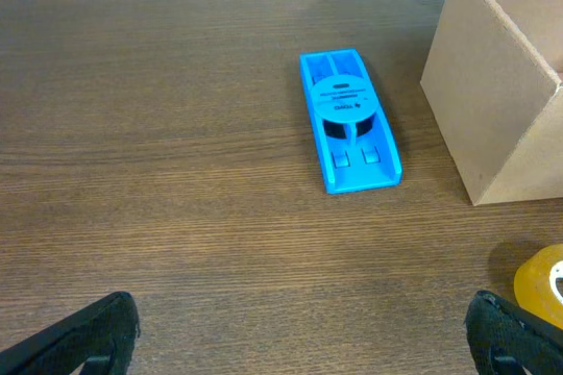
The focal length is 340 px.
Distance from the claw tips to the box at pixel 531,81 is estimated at 15.8 cm.
